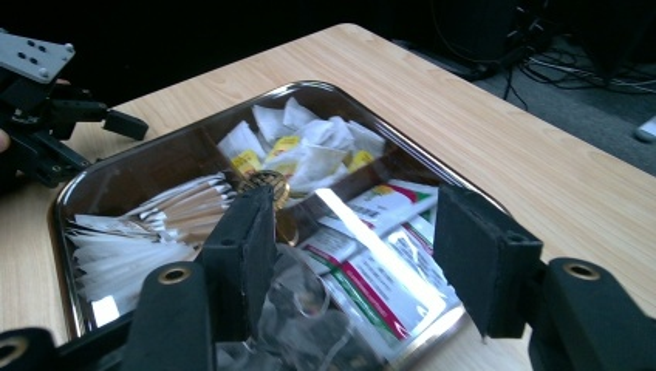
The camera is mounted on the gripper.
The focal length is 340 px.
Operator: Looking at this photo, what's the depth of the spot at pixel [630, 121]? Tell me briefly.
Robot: I'd say 4.5 ft.
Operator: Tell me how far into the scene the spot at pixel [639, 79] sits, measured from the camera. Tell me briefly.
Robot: Roughly 5.1 ft.
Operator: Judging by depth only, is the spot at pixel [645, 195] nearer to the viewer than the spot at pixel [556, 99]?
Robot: yep
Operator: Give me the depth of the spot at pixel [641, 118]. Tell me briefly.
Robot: The depth is 4.5 ft.
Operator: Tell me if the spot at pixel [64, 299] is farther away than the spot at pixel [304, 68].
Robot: nope
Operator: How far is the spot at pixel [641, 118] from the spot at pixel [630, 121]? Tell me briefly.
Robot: They're about 0.2 ft apart.
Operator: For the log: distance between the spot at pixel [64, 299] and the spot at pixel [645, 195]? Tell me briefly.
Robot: Close to 1.5 ft.
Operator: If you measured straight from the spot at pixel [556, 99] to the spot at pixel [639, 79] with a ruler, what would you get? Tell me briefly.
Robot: Looks like 1.5 ft.
